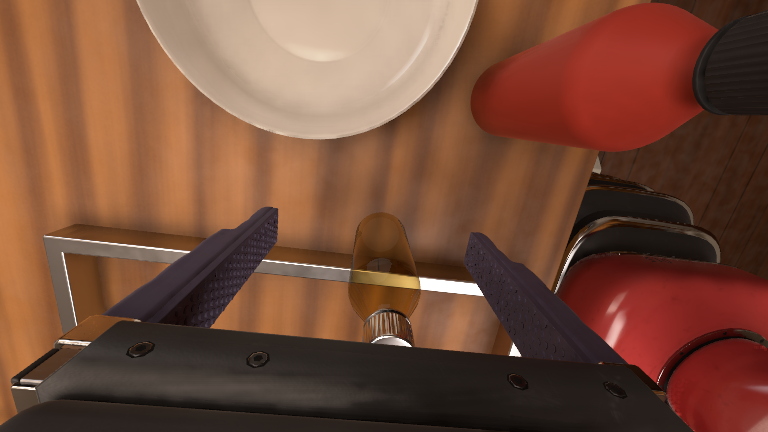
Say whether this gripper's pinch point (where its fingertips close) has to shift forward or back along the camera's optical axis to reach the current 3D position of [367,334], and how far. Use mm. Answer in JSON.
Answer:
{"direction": "back", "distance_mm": 59}

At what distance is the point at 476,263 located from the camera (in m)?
0.190

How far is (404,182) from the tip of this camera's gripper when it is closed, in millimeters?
89

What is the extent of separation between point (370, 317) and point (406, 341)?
0.026 m

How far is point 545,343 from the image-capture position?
0.115 m

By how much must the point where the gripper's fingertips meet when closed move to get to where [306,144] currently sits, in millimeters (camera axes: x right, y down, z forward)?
(-62, -77, 60)

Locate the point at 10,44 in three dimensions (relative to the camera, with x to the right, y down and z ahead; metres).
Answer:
(-0.290, -0.133, 0.237)

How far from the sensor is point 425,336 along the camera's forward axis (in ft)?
1.096

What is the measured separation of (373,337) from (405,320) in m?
0.022

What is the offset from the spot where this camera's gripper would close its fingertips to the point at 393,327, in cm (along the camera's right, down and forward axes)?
(1.1, 3.9, -6.2)

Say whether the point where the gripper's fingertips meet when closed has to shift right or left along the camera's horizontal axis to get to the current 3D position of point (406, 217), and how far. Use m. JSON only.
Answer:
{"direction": "right", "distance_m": 0.028}

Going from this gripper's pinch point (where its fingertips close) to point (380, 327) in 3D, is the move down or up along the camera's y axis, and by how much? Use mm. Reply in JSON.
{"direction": "down", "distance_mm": 39}

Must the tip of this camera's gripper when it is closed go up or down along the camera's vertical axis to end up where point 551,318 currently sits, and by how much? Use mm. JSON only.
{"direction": "down", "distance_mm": 26}

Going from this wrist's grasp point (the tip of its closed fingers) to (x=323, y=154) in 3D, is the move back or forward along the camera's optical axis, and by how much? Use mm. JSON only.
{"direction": "forward", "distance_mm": 63}

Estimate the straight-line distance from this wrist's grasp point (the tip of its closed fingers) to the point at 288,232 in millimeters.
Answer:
119

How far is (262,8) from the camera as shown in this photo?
22.9 centimetres

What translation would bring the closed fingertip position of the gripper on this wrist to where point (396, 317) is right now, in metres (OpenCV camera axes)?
(0.013, 0.037, -0.054)

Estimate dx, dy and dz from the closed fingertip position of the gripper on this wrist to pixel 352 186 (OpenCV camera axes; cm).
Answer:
(-2.3, -4.1, 7.3)

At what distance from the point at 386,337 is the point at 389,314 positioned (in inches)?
0.65

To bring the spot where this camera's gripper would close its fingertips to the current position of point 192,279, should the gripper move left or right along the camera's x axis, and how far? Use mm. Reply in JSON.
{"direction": "left", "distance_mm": 62}
